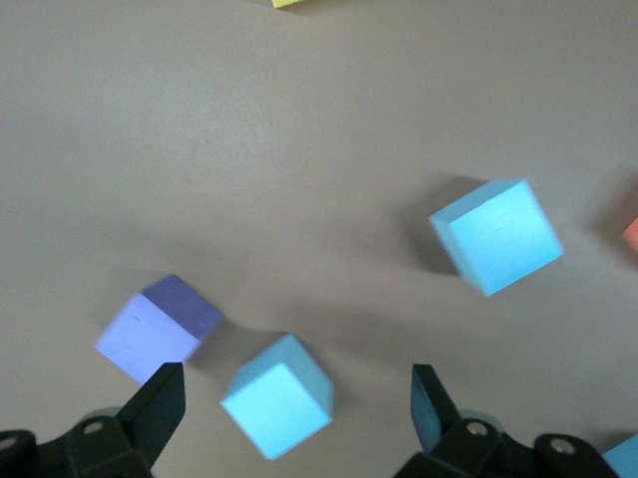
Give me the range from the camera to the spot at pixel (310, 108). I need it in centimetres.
32.0 cm
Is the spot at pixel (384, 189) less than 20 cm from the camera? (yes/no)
no
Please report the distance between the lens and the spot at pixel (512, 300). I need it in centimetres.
33.9 cm
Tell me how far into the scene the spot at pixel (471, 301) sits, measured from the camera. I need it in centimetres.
34.0 cm
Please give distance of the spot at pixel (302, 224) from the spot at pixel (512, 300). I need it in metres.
0.197 m
